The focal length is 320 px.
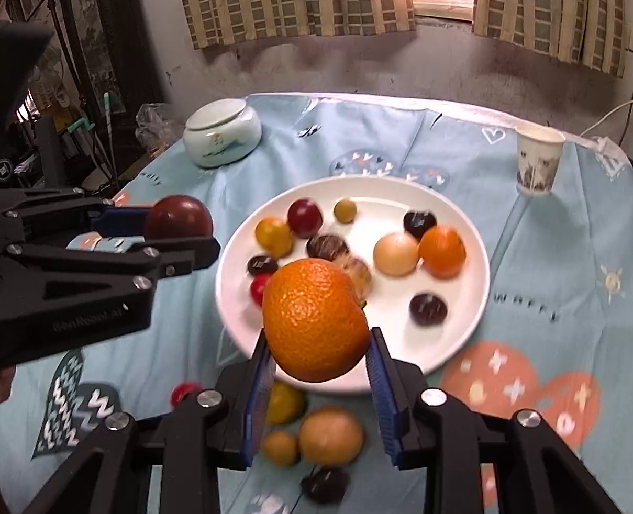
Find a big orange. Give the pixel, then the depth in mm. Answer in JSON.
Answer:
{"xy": [315, 320], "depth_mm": 100}

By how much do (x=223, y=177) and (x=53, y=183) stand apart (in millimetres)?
1901

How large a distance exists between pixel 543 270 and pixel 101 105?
2.00 meters

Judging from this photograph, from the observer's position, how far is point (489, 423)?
0.07 metres

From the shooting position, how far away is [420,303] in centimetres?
25.3

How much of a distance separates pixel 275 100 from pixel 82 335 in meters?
0.70

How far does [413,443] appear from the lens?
0.201 ft

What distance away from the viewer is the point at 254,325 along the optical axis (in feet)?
0.93

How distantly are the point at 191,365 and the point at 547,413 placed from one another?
31.6 cm

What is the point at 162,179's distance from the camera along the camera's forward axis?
509mm

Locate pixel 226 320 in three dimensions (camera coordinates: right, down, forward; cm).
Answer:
(-7.6, 5.4, 26.4)

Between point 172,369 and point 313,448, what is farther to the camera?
point 172,369

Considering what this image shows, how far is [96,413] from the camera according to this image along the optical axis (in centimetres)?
24.1

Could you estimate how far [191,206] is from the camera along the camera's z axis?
0.16 meters

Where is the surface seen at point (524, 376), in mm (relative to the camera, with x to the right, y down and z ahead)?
(172, 99, 213)

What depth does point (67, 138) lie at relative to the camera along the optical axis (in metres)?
2.26

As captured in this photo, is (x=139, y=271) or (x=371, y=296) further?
(x=371, y=296)

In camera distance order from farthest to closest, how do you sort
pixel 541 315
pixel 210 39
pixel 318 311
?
pixel 210 39
pixel 541 315
pixel 318 311
